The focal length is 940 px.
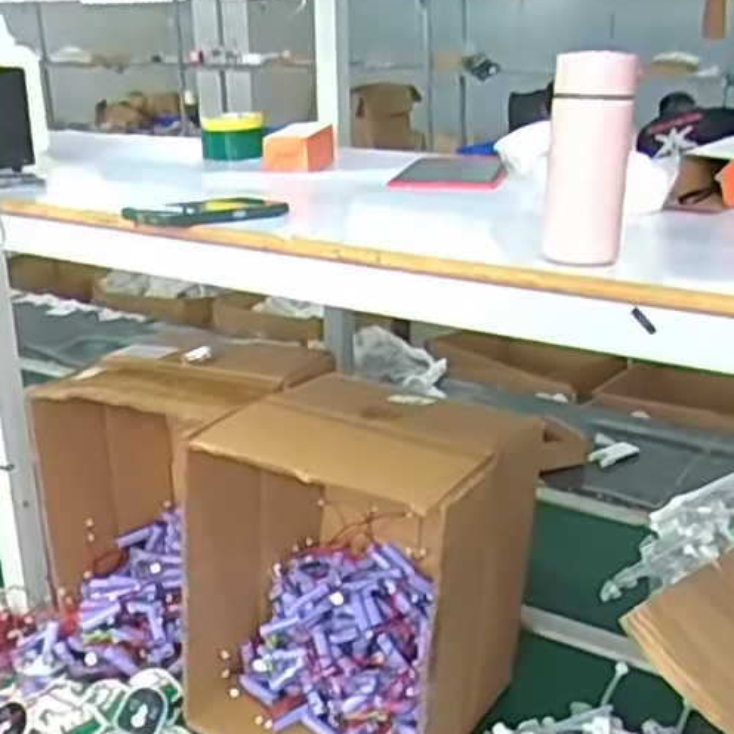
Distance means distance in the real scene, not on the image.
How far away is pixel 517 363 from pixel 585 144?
2233 mm

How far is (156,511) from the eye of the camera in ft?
4.58

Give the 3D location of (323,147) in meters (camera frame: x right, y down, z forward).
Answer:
(-0.075, -0.379, 1.635)

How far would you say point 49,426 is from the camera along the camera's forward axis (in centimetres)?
125.7

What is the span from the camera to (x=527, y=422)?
1.03 meters

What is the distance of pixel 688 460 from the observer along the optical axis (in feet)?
6.39

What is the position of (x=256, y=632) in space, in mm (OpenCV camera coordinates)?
(-136, 327, 1155)

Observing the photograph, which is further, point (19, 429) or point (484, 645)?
point (19, 429)

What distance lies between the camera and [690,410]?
2.63 meters

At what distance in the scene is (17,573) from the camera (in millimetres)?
1279

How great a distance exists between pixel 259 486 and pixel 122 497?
358mm

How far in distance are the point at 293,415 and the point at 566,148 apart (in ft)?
1.41

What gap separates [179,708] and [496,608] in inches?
15.02

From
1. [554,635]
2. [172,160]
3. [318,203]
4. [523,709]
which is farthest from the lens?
[172,160]

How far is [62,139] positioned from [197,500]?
1.39m

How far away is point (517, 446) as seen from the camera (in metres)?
1.00

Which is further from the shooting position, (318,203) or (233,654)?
(318,203)

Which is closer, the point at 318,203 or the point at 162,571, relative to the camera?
the point at 162,571

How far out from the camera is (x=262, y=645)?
1.14 m

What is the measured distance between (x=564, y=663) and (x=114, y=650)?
571mm

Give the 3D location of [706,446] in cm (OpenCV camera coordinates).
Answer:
(72.7, 17.0, 199.9)

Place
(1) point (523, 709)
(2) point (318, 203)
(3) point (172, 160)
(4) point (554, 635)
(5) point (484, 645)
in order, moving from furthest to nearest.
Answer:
(3) point (172, 160), (2) point (318, 203), (4) point (554, 635), (1) point (523, 709), (5) point (484, 645)

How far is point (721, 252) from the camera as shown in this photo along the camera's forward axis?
1385mm
